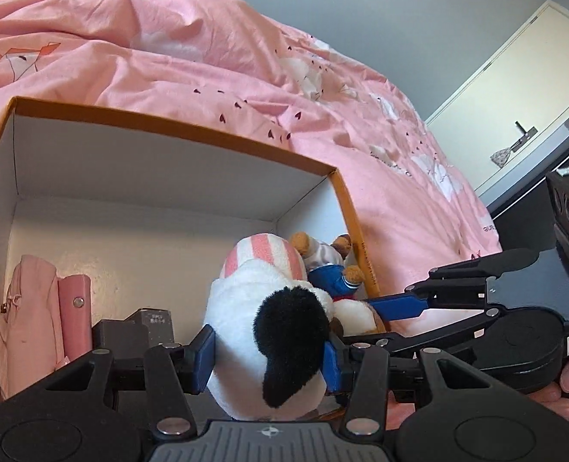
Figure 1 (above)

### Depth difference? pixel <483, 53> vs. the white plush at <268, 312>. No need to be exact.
180 cm.

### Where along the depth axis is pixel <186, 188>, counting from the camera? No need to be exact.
30 cm.

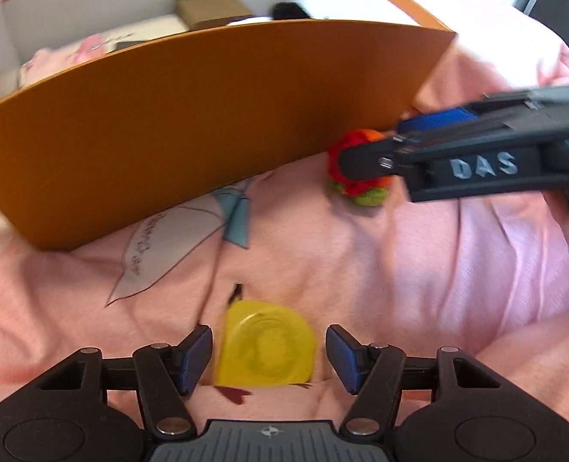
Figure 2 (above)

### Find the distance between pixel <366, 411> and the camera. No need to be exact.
6 cm.

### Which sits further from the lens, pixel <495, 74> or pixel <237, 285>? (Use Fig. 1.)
Pixel <495, 74>.

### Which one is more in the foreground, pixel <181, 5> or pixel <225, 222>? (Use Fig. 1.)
Pixel <225, 222>.

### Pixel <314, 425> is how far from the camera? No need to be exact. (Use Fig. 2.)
6 cm.

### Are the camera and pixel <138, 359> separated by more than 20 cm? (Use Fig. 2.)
No.

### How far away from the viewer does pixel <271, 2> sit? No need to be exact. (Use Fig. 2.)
29 cm.

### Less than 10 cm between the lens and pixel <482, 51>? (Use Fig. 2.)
No.

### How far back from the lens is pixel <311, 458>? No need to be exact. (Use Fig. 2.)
5 cm.

